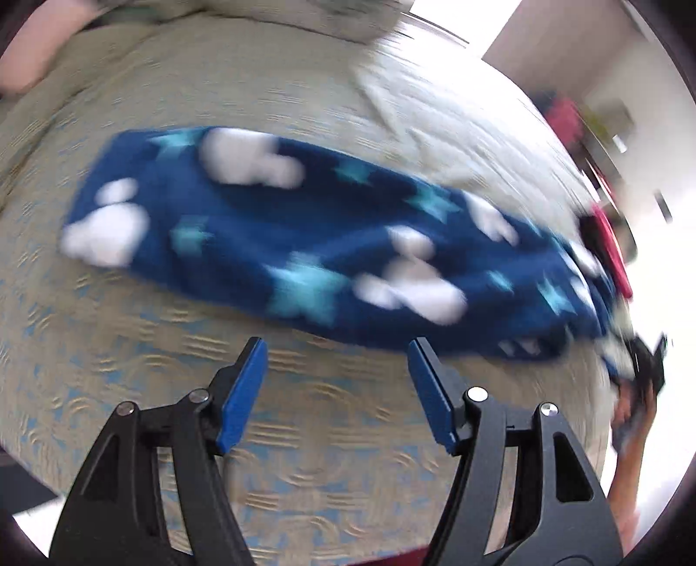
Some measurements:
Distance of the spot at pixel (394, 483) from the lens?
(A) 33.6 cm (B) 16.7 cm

(B)

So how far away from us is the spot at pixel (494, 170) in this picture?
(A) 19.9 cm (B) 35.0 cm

(B)

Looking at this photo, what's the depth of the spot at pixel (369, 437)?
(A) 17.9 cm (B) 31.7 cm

(A)

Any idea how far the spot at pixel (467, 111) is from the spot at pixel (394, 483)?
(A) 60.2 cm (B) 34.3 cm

(A)

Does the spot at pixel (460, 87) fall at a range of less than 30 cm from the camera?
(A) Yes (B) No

(B)

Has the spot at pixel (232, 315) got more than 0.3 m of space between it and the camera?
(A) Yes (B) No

(B)

